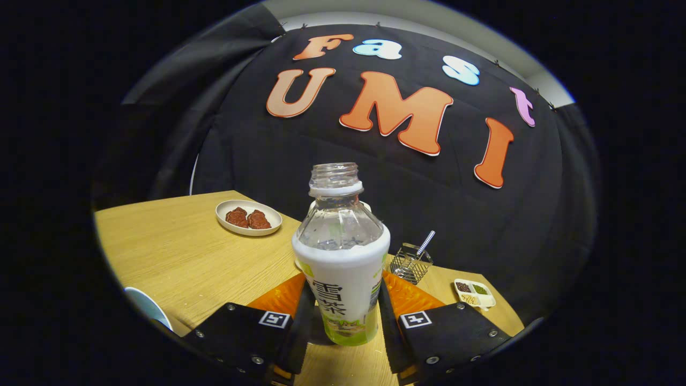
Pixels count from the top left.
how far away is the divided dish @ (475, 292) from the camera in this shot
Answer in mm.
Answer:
about 321 mm
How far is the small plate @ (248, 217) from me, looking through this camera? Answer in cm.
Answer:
about 44.1 cm
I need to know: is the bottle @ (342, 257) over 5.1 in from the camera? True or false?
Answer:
false
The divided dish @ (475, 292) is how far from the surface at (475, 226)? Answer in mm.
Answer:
about 267 mm
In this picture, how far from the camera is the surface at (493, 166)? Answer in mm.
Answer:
about 442 mm
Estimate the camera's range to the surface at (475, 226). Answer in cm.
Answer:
about 48.3 cm
